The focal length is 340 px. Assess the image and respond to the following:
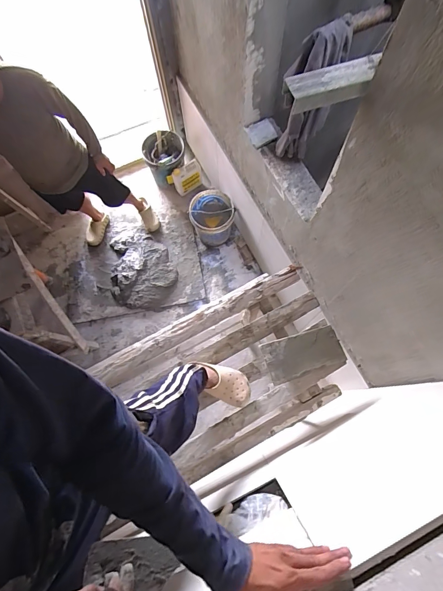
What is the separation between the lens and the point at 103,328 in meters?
2.28

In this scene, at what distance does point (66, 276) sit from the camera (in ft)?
7.72

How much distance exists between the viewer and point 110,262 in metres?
2.39

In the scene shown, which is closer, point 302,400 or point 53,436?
point 53,436

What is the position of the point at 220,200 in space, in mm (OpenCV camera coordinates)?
(-8, -656, 2330)

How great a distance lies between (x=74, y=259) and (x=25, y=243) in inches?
14.64

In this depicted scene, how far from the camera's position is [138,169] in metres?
2.52

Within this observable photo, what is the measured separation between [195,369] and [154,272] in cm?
137.1

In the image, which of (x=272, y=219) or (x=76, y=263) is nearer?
(x=272, y=219)

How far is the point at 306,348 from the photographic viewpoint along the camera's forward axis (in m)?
1.22

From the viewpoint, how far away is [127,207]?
2.39 metres

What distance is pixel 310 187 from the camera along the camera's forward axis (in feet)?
5.27

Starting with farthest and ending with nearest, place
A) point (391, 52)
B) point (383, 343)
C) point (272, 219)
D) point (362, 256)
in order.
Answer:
1. point (272, 219)
2. point (383, 343)
3. point (362, 256)
4. point (391, 52)

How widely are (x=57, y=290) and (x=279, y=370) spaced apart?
1.78m

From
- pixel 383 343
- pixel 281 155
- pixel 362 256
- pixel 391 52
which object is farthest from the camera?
pixel 281 155

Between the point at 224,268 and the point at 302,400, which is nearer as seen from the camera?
the point at 302,400

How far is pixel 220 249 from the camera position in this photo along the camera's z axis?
8.232 ft

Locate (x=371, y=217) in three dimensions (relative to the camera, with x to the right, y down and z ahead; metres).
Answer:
(0.478, -0.247, 1.075)

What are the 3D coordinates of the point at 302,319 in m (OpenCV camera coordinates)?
(0.455, 0.135, 1.902)

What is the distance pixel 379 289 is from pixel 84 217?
2.04 m

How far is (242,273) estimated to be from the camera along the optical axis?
2.44 meters

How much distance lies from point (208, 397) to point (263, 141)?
4.032ft

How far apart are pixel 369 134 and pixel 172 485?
96.2 centimetres
